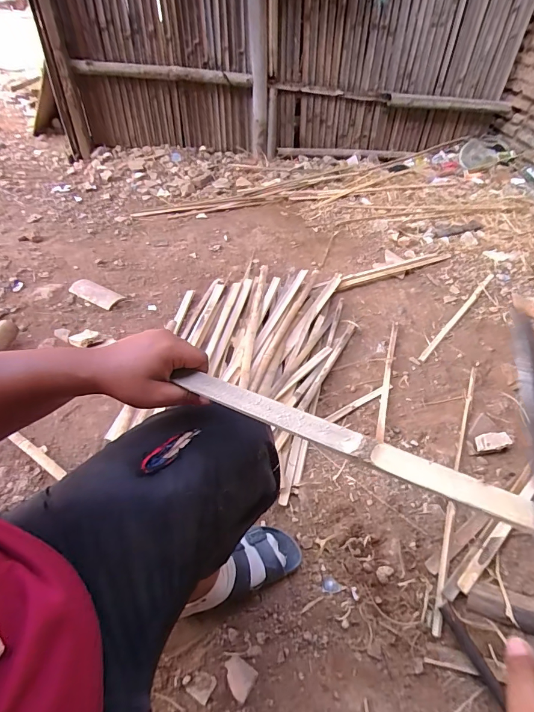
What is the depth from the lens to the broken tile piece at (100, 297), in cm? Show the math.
Edges: (71, 284), (117, 304)
Real size across the view ≈ 17.1 cm
Apparent size = √((117 - 71)² + (304 - 284)²) = 50 px
Focal length ≈ 390 px
Distance from the camera = focal length · real size / apparent size = 390 · 17.1 / 50 = 133.4 cm
